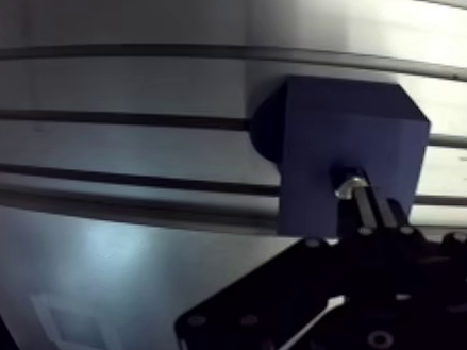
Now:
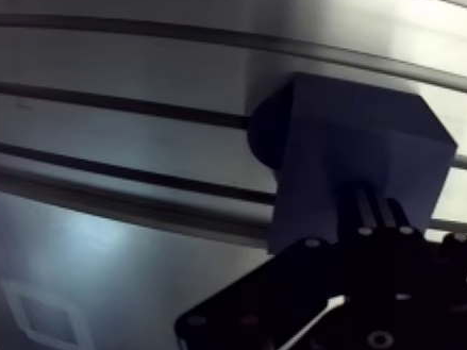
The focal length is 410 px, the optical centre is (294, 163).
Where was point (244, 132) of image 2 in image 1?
[247, 133]
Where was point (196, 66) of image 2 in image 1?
[198, 79]
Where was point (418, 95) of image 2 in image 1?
[397, 84]
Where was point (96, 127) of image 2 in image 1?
[112, 141]
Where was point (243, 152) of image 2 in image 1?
[247, 151]
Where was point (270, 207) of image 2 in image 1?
[276, 199]
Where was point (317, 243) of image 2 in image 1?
on the gripper
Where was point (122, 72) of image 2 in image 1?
[132, 90]
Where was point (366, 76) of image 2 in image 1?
[349, 72]
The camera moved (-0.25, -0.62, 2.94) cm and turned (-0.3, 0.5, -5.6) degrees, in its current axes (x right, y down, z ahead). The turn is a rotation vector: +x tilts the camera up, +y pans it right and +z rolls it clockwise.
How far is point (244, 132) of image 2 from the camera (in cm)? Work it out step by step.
Same point in image 1: (247, 133)
Lens distortion: small
Corrected for the turn = (247, 133) rotated by (0.3, -0.5, 5.6) degrees = (247, 126)
Parallax in y = 126 - 132 = -6 px, too small to triangulate
Estimated depth ≈ 24.5 cm
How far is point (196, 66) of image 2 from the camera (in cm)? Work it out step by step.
Same point in image 1: (198, 79)
Lens distortion: small
Corrected for the turn = (198, 79) rotated by (0.3, -0.5, 5.6) degrees = (203, 67)
Parallax in x = 203 - 196 = 7 px, too small to triangulate
Estimated depth ≈ 22.6 cm
